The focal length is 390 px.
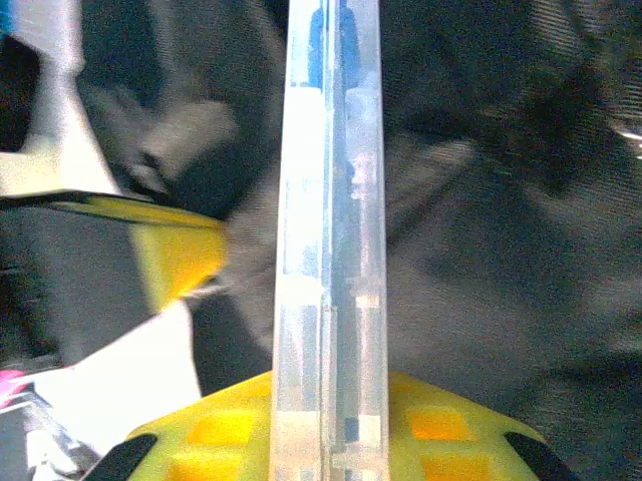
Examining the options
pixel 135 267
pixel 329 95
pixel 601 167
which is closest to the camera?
pixel 329 95

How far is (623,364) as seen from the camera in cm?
16.6

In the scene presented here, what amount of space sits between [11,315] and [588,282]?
23.2cm

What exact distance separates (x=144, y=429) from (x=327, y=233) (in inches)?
1.76

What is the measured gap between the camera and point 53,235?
0.134 m

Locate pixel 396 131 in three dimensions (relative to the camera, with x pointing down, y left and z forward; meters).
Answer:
(-0.063, -0.042, 0.220)

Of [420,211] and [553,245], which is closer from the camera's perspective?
[553,245]

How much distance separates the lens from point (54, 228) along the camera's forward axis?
0.133 meters

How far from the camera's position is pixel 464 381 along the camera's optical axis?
0.685ft

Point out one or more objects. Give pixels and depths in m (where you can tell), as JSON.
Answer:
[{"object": "yellow wedge", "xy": [181, 262], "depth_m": 0.152}, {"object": "clear case", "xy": [327, 200]}]

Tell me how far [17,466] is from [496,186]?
0.885 metres

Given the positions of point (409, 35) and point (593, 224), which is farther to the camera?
point (409, 35)

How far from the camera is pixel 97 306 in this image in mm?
141

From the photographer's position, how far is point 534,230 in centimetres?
18.3

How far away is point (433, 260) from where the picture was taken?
8.45 inches

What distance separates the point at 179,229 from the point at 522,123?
0.160 m

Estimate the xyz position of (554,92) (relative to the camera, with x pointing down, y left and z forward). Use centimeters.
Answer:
(-6.8, -10.3, 17.3)

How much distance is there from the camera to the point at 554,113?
0.174 metres
